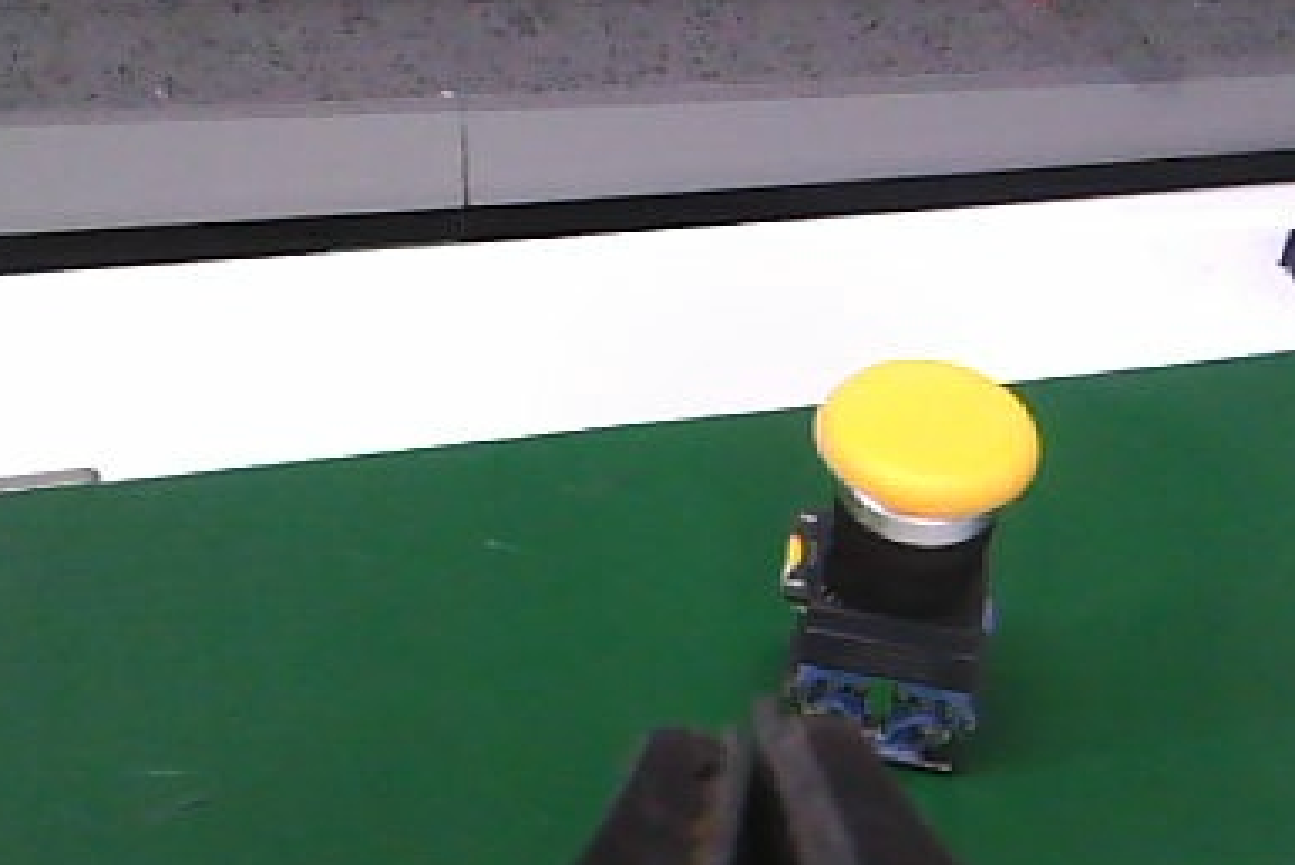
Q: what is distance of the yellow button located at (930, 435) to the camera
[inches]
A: About 11.3 in
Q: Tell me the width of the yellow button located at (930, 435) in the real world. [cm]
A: About 3.9 cm
